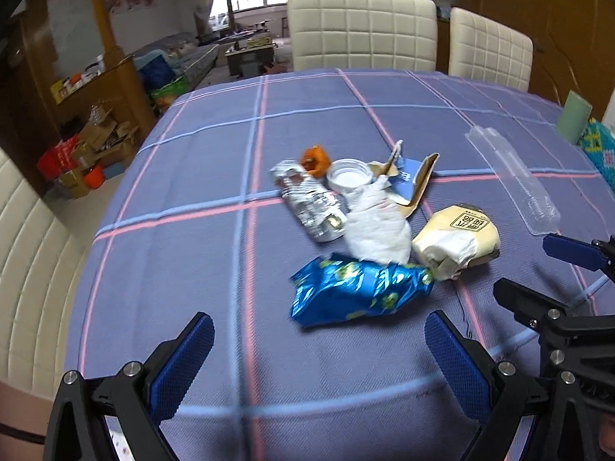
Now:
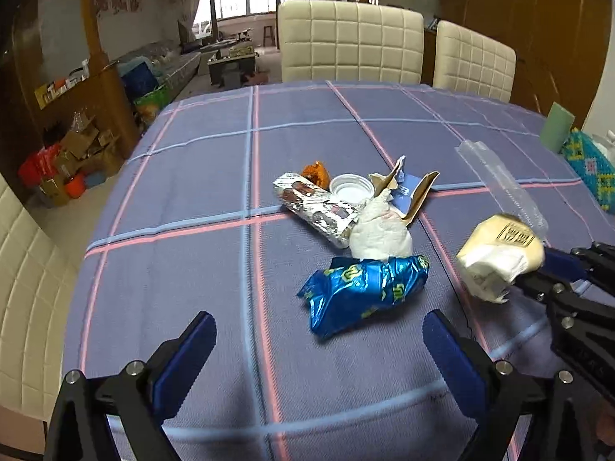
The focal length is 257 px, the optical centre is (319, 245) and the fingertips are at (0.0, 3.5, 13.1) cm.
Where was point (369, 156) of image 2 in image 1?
[373, 141]
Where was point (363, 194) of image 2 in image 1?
[361, 179]
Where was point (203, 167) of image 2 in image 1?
[207, 154]
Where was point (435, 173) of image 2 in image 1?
[435, 155]
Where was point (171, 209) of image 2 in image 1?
[174, 196]
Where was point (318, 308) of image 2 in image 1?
[304, 297]
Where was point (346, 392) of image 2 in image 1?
[327, 382]
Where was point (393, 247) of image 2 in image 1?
[390, 238]
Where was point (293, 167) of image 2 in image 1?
[295, 153]
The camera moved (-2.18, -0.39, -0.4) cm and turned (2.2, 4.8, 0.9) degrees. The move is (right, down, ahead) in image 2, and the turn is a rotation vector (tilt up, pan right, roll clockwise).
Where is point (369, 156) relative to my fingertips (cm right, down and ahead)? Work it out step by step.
In image 1: (373, 141)
Lens distortion: small
Without the rotation = (373, 141) rotated by (-2.2, -4.8, -0.9) degrees = (349, 153)
Shift in x = 349 - 369 = -20 px
Pixels from centre = 349 - 319 = 30 px
Depth = (focal length * move right - pixels from centre * move ahead) / shift = (257 * (-2.18) - 30 * (-0.4)) / (-20) = (-560.26 - (-12)) / (-20) = -548.26 / (-20) = 27.4 cm
Right of the camera ~ 5.6 cm
Down from the camera ~ -10.1 cm
From the fingertips = (right, down, depth) - fingertips = (5.6, -10.1, 27.4) - (0.0, 3.5, 13.1) = (5.6, -13.6, 14.3) cm
Between the fingers? no
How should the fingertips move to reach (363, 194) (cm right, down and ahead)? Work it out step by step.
In image 1: (361, 179)
Lens distortion: small
Without the rotation = (361, 179) rotated by (-2.2, -4.8, -0.9) degrees = (338, 190)
Shift in x = 338 - 363 = -25 px
Pixels from centre = 338 - 319 = 19 px
Depth = (focal length * move right - pixels from centre * move ahead) / shift = (257 * (-2.18) - 19 * (-0.4)) / (-25) = (-560.26 - (-7.6)) / (-25) = -552.66 / (-25) = 22.1 cm
Right of the camera ~ 3.9 cm
Down from the camera ~ -4.5 cm
From the fingertips = (right, down, depth) - fingertips = (3.9, -4.5, 22.1) - (0.0, 3.5, 13.1) = (3.9, -8.0, 9.0) cm
Between the fingers? no
